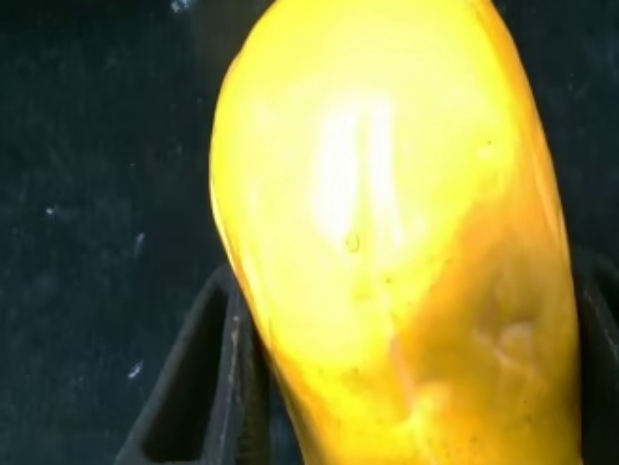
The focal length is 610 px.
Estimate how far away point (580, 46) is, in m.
0.126
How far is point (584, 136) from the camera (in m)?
0.130
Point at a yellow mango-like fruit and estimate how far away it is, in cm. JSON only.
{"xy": [390, 213], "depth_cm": 7.4}
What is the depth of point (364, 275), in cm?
7.5
